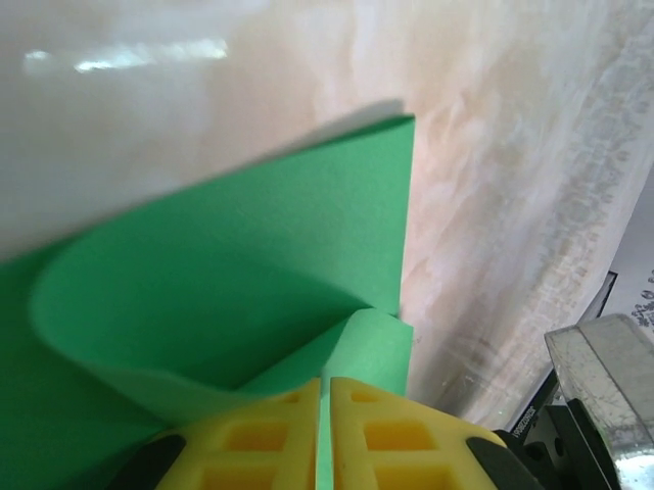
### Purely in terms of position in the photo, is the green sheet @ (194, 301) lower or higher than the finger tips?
The green sheet @ (194, 301) is higher in the photo.

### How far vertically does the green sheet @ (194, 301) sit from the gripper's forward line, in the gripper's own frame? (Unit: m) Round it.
Should be 0.04 m up.

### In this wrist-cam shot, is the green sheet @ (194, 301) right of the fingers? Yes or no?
no

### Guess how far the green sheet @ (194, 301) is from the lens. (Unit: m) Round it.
0.06 m.

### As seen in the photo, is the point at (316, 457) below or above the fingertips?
The point at (316, 457) appears below the fingertips in the photo.

